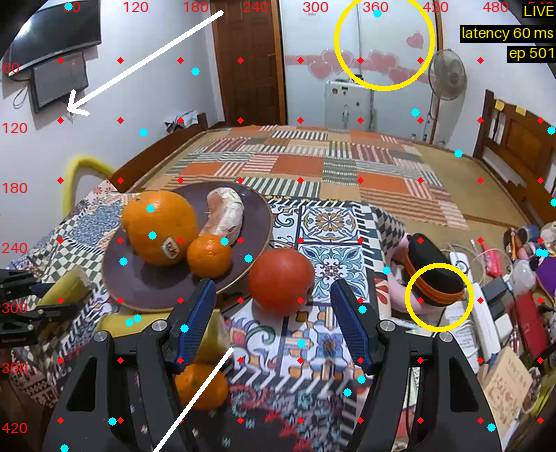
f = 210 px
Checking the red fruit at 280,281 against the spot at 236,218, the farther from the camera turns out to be the spot at 236,218.
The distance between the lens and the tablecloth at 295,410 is 10.1 centimeters.
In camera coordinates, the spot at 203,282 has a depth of 10.3 centimeters.
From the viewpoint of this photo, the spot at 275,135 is 104.0 centimeters away.
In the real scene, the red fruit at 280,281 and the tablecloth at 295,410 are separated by 8.9 centimeters, point to point.
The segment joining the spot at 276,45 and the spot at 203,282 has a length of 207.3 centimeters.
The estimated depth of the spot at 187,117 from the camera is 163.3 centimeters.
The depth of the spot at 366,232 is 21.4 centimeters.
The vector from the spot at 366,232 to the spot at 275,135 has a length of 96.6 centimeters.
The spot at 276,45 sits 136.2 centimeters from the camera.
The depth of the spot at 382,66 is 126.8 centimeters.
